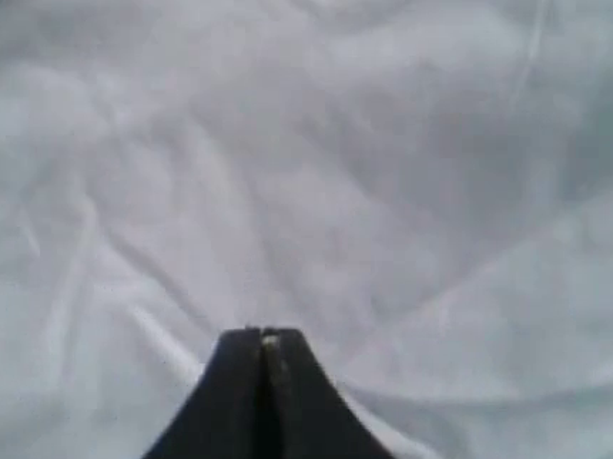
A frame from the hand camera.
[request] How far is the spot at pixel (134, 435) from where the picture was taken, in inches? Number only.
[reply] 7.1
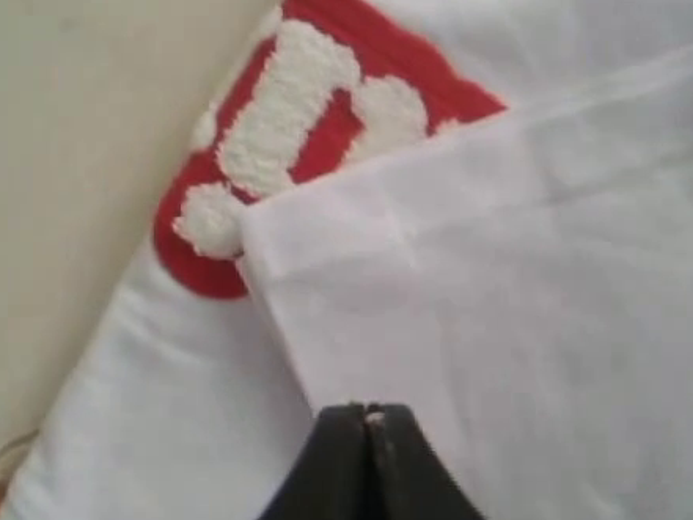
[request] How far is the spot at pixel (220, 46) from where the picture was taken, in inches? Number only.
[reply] 9.2
